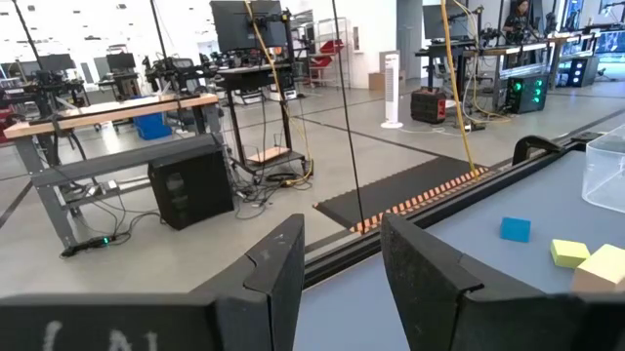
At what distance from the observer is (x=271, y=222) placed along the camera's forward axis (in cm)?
215.0

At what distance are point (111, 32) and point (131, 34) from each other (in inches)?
7.10

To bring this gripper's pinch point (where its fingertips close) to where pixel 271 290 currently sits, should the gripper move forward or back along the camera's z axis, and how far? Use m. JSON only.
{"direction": "back", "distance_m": 0.049}

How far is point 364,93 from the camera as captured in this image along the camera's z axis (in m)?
5.998

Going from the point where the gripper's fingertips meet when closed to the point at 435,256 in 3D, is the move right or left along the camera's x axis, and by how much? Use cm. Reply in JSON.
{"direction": "right", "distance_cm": 1.8}

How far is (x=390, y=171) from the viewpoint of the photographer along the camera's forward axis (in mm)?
2712

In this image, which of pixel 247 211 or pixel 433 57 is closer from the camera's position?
pixel 247 211

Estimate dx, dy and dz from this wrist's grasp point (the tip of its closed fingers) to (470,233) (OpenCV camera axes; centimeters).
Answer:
(18.7, 5.1, 29.1)

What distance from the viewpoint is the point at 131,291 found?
1631 mm

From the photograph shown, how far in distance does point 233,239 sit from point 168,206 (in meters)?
0.521

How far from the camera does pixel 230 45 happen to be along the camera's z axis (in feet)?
8.003

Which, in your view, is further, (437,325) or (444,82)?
(444,82)

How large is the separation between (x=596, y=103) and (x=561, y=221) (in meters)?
4.845

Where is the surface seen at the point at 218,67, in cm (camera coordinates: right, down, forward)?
(-77.5, -88.9, 252.4)

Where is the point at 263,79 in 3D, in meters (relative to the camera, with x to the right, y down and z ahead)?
(-0.418, -0.800, 2.547)

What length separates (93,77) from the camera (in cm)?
317.0

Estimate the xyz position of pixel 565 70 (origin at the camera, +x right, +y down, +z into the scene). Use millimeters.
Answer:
(3821, -1648, 4767)

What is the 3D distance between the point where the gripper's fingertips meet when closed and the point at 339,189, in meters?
2.414

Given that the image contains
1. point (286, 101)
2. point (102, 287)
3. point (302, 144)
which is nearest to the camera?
point (102, 287)

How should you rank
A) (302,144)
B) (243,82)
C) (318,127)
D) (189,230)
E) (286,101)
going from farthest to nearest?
1. (318,127)
2. (302,144)
3. (286,101)
4. (243,82)
5. (189,230)

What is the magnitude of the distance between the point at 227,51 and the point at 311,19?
3.743m

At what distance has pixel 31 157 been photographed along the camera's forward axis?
1868 mm

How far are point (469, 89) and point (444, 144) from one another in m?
1.604

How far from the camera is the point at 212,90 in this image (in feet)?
8.229

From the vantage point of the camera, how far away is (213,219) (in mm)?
2262

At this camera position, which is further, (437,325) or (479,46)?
(479,46)

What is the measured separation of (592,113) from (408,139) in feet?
7.210
